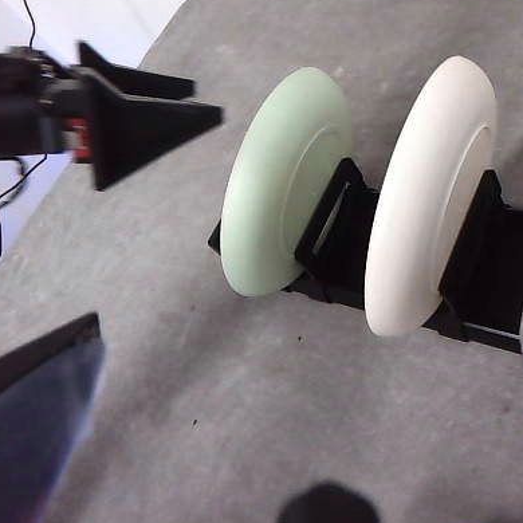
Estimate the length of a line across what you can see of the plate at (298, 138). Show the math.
Physical size ~ 18.2 cm
Opposite edges: (236, 292), (326, 75)
Size in pixels = sqrt((326 - 236)**2 + (292 - 75)**2) = 235 px
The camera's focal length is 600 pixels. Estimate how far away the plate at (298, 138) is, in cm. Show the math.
Distance from the camera = focal length * physical size / size in pixels = 600 * 18.2 / 235 = 46.5 cm
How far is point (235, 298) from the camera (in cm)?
61.2
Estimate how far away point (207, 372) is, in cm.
57.5
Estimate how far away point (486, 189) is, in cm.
45.6
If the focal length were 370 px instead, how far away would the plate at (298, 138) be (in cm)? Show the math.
Distance from the camera = focal length * physical size / size in pixels = 370 * 18.2 / 235 = 28.7 cm
